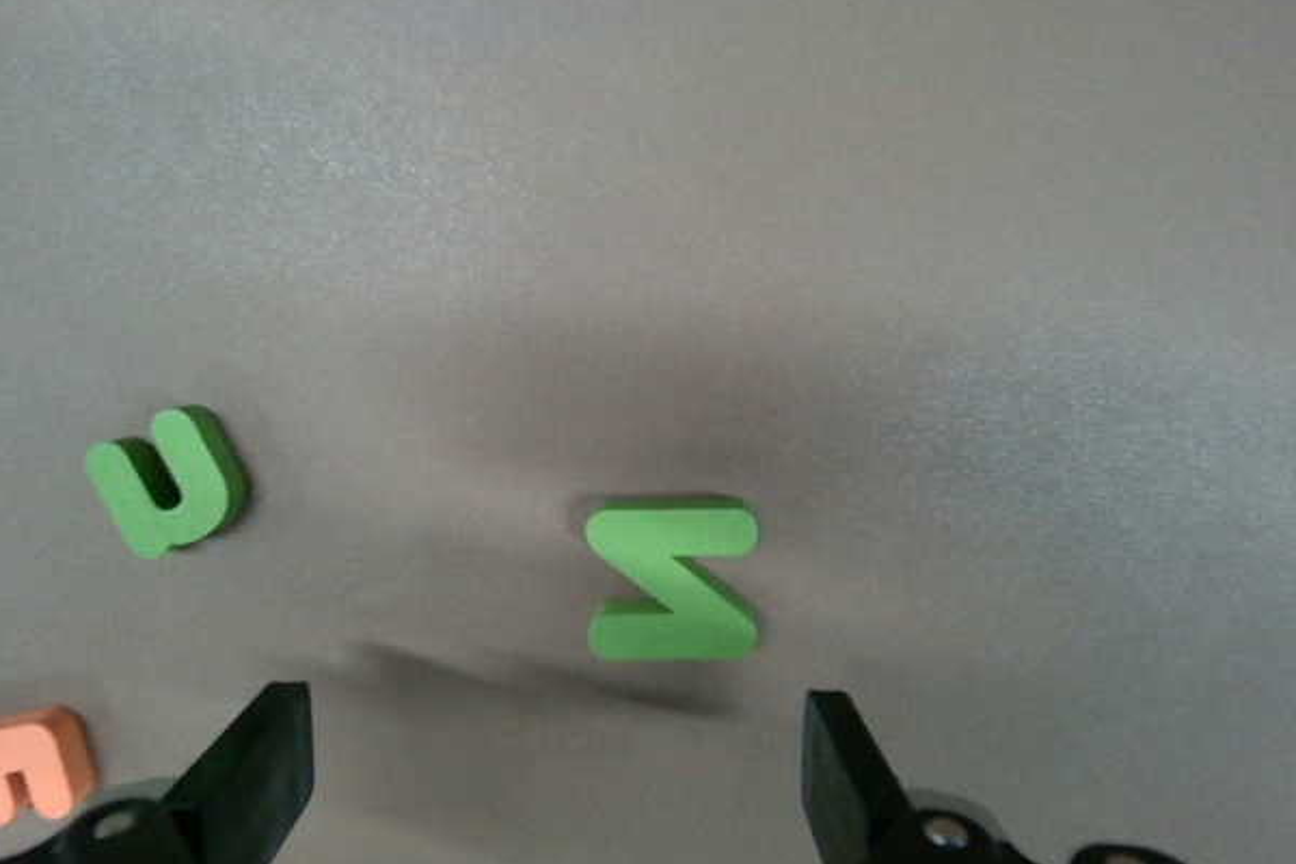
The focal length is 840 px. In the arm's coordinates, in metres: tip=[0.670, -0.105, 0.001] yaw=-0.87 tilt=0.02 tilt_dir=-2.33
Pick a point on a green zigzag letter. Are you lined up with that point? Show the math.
Green zigzag letter: at (672, 579)
Spot straight below the gripper: (560, 714)
Error right in the image ~ 0.022 m
Error up in the image ~ 0.031 m
Image right, in the arm's axes = (cos(yaw), sin(yaw)) = (cos(-0.87), sin(-0.87)) = (0.645, -0.764)
Image up, in the arm's axes = (-sin(yaw), cos(yaw)) = (0.764, 0.645)
Move = error right * image right + error up * image up = 0.022 * (0.645, -0.764) + 0.031 * (0.764, 0.645) = (0.038, 0.003) m
New position = tip + move = (0.670, -0.105) + (0.038, 0.003) = (0.708, -0.102) m
Distance to move = sqrt(0.038**2 + 0.003**2) = 0.038 m
Lined up (within 0.02 m)? 0.038 >= 0.02, so no
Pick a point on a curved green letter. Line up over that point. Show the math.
Curved green letter: at (171, 482)
Spot straight below the gripper: (560, 714)
Error right in the image ~ -0.075 m
Error up in the image ~ 0.050 m
Image right, in the arm's axes = (cos(yaw), sin(yaw)) = (cos(-0.87), sin(-0.87)) = (0.645, -0.764)
Image up, in the arm's axes = (-sin(yaw), cos(yaw)) = (0.764, 0.645)
Move = error right * image right + error up * image up = -0.075 * (0.645, -0.764) + 0.050 * (0.764, 0.645) = (-0.010, 0.090) m
New position = tip + move = (0.670, -0.105) + (-0.010, 0.090) = (0.660, -0.015) m
Distance to move = sqrt((-0.010)**2 + 0.090**2) = 0.091 m
Already lined up (within 0.02 m)? 0.091 >= 0.02, so no
